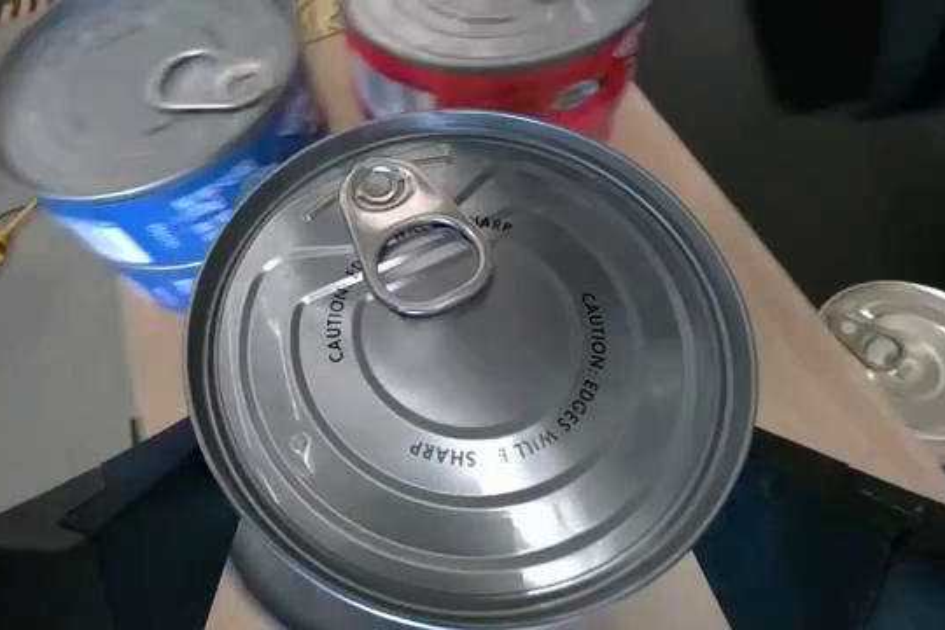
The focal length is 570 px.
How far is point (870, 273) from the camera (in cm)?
31.1
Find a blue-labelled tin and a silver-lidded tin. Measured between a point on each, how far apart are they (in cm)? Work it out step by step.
Blue-labelled tin: pixel (140, 123), depth: about 13.5 cm
Silver-lidded tin: pixel (471, 352), depth: about 7.9 cm
Difference across the image: about 8.9 cm
Depth difference = 13.5 - 7.9 = 5.6 cm
Distance = sqrt(difference across the image^2 + depth difference^2) = sqrt(8.9^2 + 5.6^2) = 10.5 cm
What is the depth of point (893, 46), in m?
0.374
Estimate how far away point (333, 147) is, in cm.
8.9
